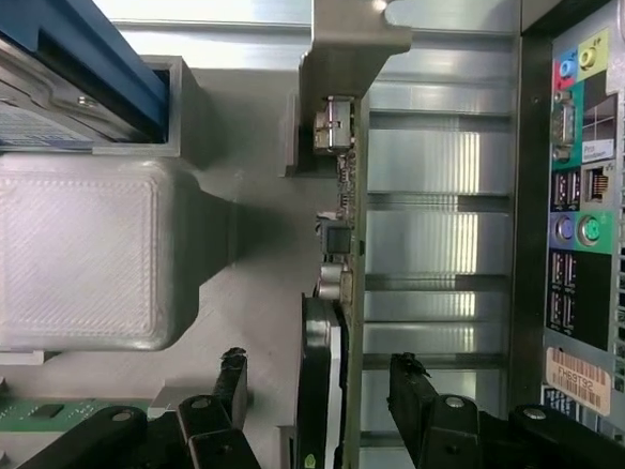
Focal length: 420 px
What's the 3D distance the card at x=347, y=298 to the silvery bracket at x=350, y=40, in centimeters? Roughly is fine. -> 7 cm
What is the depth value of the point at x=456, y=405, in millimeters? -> 102 mm
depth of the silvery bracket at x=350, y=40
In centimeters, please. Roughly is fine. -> 8 cm
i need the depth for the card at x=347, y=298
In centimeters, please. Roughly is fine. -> 12 cm
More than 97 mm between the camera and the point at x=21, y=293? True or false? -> false
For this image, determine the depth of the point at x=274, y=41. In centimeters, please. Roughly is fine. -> 20 cm
